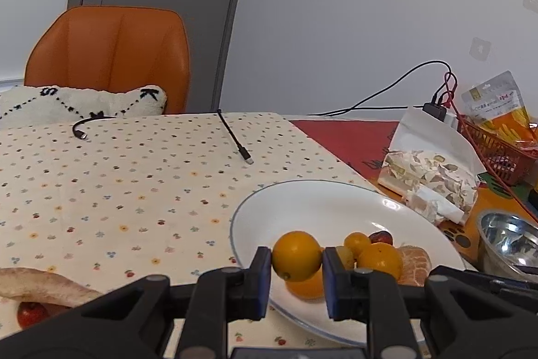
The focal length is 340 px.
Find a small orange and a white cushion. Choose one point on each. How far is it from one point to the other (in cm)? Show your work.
Small orange: at (380, 256), depth: about 26.9 cm
White cushion: at (21, 106), depth: about 61.5 cm
Offset in the image plane: about 77.1 cm
Depth offset = 61.5 - 26.9 = 34.6 cm
Distance = sqrt(offset in the image plane^2 + depth offset^2) = sqrt(77.1^2 + 34.6^2) = 84.5 cm
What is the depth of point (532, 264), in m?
0.339
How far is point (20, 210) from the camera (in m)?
0.250
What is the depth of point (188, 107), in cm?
184.0
